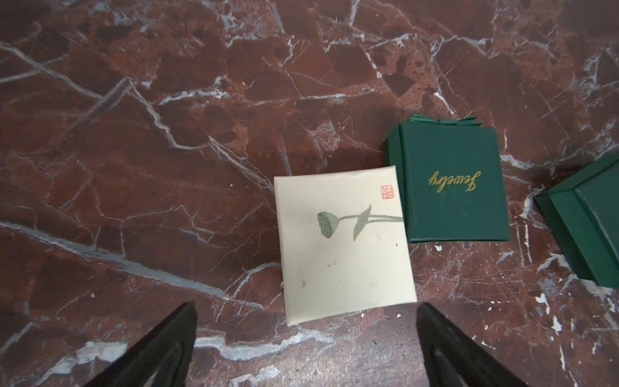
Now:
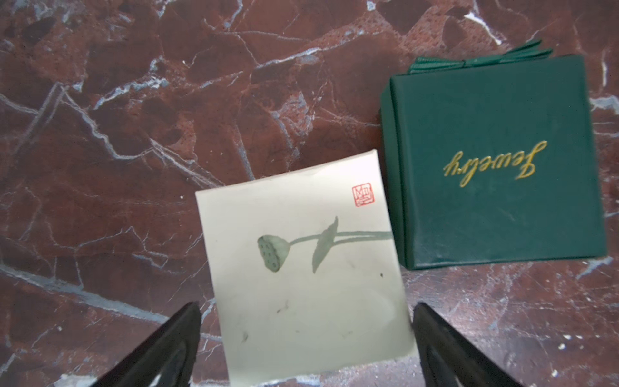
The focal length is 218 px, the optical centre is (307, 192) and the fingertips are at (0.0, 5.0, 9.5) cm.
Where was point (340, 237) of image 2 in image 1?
[372, 218]
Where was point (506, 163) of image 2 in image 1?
[460, 181]
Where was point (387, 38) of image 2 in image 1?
[388, 97]
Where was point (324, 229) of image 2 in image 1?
[362, 211]
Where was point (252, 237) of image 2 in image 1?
[314, 212]
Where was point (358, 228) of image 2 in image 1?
[383, 213]
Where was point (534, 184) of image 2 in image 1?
[475, 195]
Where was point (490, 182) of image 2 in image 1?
[452, 191]
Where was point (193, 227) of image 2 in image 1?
[239, 210]
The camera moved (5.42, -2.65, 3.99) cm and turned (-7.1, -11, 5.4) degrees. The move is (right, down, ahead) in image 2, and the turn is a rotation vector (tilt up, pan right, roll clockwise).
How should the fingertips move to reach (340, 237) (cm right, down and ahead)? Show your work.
Same point in image 1: (372, 218)
Lens distortion: small
Corrected for the turn = (372, 218) rotated by (7.1, 11, -5.4) degrees = (422, 183)
Parallax in x = 422 − 340 = 82 px
Pixels from centre = 422 − 307 = 115 px
Depth = (focal length × move right − pixels from centre × move ahead) ÷ parallax = (218 × 5.42 − 115 × 3.99) ÷ 82 = (1181.56 − 458.85) ÷ 82 = 722.71 ÷ 82 = 8.8 cm
Right of the camera = (x − centre x) × depth ÷ focal length = (340 − 307) × 8.8 ÷ 218 = 1.3 cm
Down from the camera = (y − centre y) × depth ÷ focal length = (237 − 192) × 8.8 ÷ 218 = 1.8 cm
Offset = (right, down, depth) − fingertips = (1.3, 1.8, 8.8) − (0.0, 5.0, 9.5) = (1.3, -3.2, -0.7) cm
Would closing now pinch that exact spot? no
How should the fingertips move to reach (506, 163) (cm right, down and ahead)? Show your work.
Same point in image 1: (460, 181)
Lens distortion: small
Corrected for the turn = (460, 181) rotated by (7.1, 11, -5.4) degrees = (534, 129)
Parallax in y = 129 − 163 = -34 px
Pixels from centre = 129 − 192 = -63 px
Depth = (focal length × move down − pixels from centre × move ahead) ÷ parallax = (218 × (-2.65) − (-63) × 3.99) ÷ (-34) = (-577.7 − (-251.37)) ÷ (-34) = -326.33 ÷ (-34) = 9.6 cm
Right of the camera = (x − centre x) × depth ÷ focal length = (506 − 307) × 9.6 ÷ 218 = 8.8 cm
Down from the camera = (y − centre y) × depth ÷ focal length = (163 − 192) × 9.6 ÷ 218 = -1.3 cm
Offset = (right, down, depth) − fingertips = (8.8, -1.3, 9.6) − (0.0, 5.0, 9.5) = (8.8, -6.3, 0.1) cm
Would closing now pinch that exact spot? no
